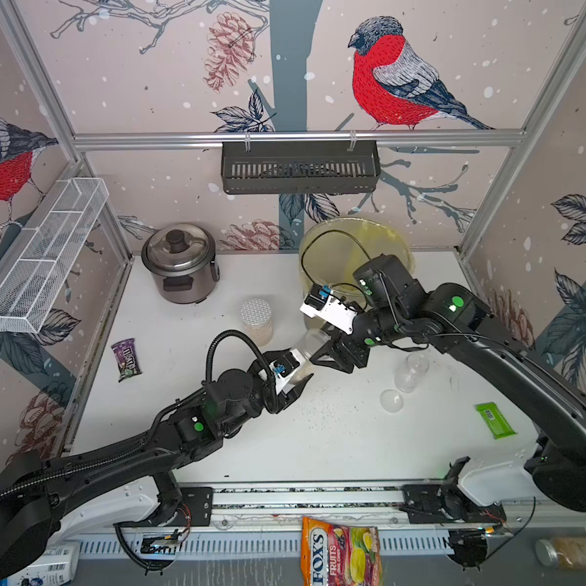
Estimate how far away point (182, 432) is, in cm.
57.4
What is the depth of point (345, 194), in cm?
112.8
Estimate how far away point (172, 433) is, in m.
0.559
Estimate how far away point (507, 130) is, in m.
0.943
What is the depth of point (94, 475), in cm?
46.1
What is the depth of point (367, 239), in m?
0.943
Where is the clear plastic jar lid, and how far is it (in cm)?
(390, 400), 90.8 cm
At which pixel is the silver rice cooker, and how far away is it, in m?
(179, 258), 0.987 m
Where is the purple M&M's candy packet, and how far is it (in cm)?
(128, 366), 94.7 cm
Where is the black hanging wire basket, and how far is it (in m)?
(278, 167), 1.080 m
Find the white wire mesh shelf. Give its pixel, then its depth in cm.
(81, 198), 94.7 cm
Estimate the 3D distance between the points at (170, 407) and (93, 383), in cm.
45.6
